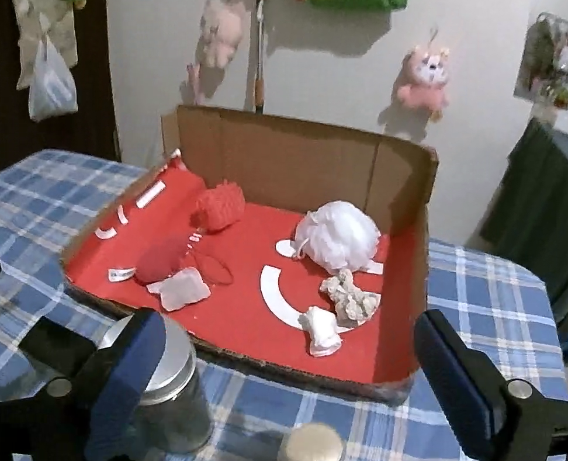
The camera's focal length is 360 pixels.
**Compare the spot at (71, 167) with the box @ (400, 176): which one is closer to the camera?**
box @ (400, 176)

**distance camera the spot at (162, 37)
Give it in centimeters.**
133.2

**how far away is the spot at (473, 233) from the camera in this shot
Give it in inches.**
54.6

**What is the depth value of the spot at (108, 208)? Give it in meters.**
0.388

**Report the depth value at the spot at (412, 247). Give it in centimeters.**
41.9

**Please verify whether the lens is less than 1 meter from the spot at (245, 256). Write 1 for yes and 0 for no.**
1

